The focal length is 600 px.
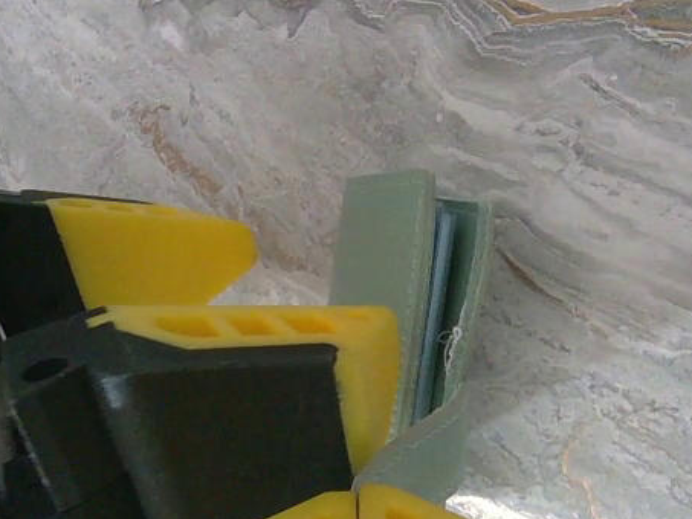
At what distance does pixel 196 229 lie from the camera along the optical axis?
0.189m

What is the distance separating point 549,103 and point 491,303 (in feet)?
0.204

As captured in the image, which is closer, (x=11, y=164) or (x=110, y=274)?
(x=110, y=274)

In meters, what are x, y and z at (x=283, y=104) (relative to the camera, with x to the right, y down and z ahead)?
(-0.024, -0.059, 0.233)

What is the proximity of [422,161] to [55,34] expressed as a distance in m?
0.228

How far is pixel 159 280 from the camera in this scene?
0.187 m

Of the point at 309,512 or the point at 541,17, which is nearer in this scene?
the point at 309,512

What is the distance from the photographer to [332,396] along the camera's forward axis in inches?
3.81

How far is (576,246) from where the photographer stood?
0.173 metres

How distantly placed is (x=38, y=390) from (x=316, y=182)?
15.6 cm

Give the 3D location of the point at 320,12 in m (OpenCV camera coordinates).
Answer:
(-0.010, -0.091, 0.225)

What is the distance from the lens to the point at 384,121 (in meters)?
0.209

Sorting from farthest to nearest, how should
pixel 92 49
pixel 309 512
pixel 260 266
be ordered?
pixel 92 49 → pixel 260 266 → pixel 309 512

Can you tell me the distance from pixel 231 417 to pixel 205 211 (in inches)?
7.00

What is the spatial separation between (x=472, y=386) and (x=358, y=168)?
0.085m

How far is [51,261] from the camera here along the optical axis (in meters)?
0.170

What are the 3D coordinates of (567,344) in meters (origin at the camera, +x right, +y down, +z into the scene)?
(0.065, 0.025, 0.173)

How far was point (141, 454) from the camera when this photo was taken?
0.083 meters

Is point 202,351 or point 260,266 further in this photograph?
point 260,266

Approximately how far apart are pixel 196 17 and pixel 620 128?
181 mm

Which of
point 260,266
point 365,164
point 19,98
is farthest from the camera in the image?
point 19,98

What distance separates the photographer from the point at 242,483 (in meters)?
0.091

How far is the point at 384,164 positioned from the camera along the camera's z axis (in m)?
0.208
